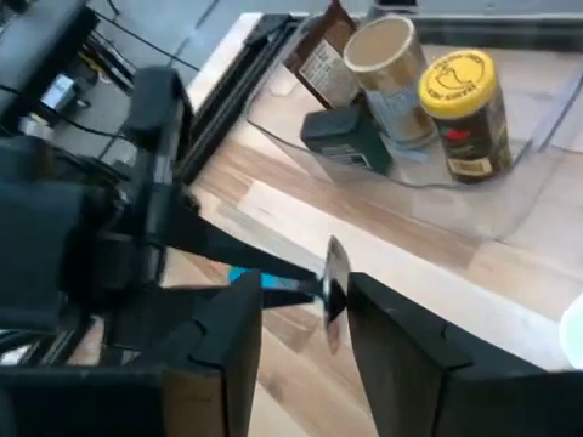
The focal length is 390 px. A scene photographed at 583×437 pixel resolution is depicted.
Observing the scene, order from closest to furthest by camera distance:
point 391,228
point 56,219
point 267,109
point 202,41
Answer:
point 56,219, point 391,228, point 267,109, point 202,41

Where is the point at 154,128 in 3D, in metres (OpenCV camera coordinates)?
(-0.060, -0.039, 0.169)

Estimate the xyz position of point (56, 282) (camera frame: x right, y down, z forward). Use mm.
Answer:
(-70, 19, 114)

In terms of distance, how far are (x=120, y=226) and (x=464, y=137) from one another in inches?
9.57

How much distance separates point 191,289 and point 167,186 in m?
0.047

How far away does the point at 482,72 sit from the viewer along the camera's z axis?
262 mm

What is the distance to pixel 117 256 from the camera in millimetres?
159

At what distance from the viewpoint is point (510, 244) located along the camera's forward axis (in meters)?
0.314

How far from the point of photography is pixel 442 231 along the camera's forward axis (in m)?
0.346

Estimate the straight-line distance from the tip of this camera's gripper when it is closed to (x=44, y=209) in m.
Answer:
0.083

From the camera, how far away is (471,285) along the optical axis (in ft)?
1.032

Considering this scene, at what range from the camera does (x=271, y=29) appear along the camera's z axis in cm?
59.4

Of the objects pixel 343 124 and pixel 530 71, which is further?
pixel 530 71

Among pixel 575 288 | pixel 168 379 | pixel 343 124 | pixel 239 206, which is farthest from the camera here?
pixel 239 206

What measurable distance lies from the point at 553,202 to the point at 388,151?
0.466 feet

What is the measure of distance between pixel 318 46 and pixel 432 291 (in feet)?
0.791

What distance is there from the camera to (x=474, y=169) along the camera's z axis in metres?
0.326

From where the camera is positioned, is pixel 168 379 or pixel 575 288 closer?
pixel 168 379

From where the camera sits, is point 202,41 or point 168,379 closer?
point 168,379

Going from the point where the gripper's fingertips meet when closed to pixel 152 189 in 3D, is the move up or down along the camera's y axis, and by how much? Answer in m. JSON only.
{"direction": "up", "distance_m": 0.032}

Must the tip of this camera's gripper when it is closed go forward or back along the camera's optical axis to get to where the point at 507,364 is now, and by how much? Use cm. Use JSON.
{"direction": "back", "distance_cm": 5.0}

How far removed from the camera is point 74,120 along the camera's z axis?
3270mm

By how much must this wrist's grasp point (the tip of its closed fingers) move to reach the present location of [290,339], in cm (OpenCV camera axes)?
(-0.6, 9.5, 26.2)

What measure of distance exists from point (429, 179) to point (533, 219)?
92mm

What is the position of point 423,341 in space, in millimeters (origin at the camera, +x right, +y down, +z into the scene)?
(22, 21, 67)

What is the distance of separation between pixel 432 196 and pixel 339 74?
0.145 meters

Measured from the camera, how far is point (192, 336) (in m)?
0.067
